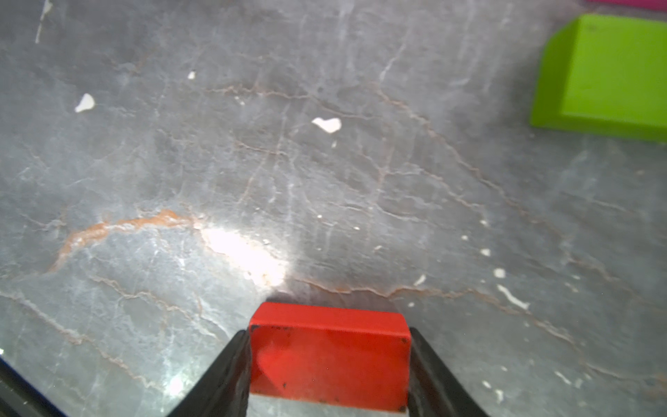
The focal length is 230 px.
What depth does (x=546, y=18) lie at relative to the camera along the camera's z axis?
0.09m

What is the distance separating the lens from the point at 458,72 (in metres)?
0.09

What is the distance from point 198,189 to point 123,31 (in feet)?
0.25

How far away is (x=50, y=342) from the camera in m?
0.12

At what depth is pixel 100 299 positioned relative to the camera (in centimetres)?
11.5

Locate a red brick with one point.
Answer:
[330, 356]

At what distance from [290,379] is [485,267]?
8.5cm

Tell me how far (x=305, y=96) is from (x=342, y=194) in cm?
4.1

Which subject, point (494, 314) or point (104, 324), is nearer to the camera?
point (494, 314)

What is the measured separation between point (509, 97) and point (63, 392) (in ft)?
0.80

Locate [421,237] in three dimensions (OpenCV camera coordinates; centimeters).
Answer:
(3.9, 1.1, 9.5)

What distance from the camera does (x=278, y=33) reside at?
98mm

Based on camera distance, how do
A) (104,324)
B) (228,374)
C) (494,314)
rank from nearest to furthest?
(228,374), (494,314), (104,324)

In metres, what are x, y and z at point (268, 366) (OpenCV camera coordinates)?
(-0.022, 0.056, 0.088)

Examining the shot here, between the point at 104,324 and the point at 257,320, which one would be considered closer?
the point at 257,320

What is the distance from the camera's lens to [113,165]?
110 millimetres

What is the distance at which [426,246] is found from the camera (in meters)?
0.10

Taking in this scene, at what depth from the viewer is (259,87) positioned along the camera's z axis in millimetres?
100
